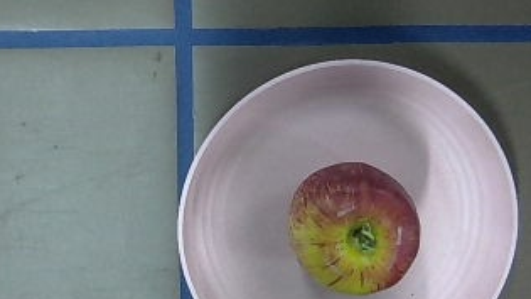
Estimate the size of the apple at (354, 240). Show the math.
True size ≈ 6.9 cm
Opposite edges: (354, 163), (354, 293)
Size in pixels = 293 - 163 = 130 px
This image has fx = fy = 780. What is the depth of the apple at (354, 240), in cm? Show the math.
Distance from the camera = focal length · true size / size in pixels = 780 · 6.9 / 130 = 41.4 cm
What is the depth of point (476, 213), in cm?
47.2
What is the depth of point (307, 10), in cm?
46.0
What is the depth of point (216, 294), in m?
0.477
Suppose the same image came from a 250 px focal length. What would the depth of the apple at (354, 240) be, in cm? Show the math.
Distance from the camera = focal length · true size / size in pixels = 250 · 6.9 / 130 = 13.3 cm
